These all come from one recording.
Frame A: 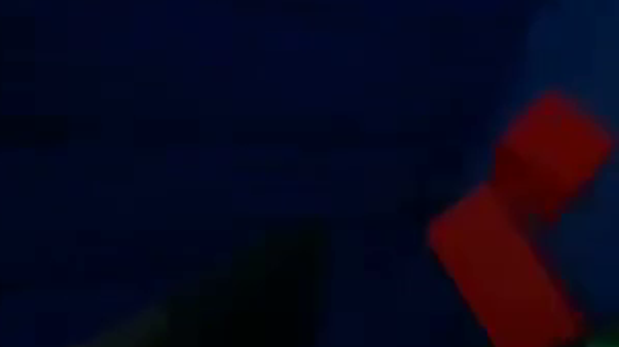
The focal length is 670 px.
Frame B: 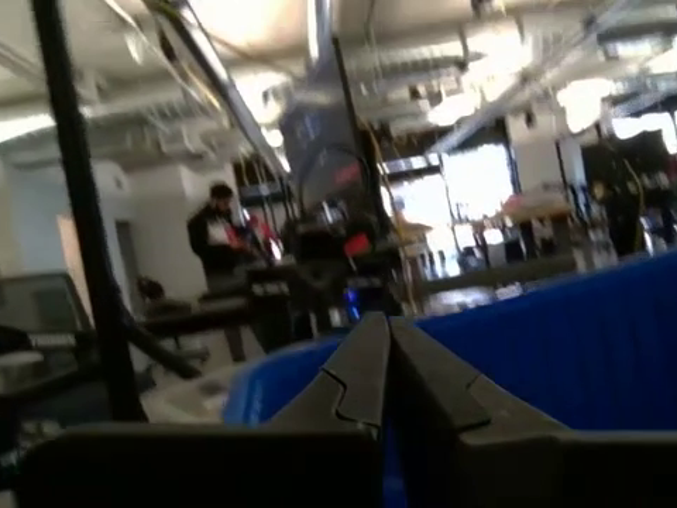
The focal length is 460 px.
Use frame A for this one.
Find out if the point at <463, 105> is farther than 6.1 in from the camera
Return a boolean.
True
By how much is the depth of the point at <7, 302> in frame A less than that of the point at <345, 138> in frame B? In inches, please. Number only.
46.2
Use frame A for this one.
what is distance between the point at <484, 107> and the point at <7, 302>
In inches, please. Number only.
6.3
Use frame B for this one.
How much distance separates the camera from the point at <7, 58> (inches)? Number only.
146.6
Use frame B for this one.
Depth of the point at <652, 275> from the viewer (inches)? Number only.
18.1
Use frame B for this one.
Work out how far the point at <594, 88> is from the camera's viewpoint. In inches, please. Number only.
196.2
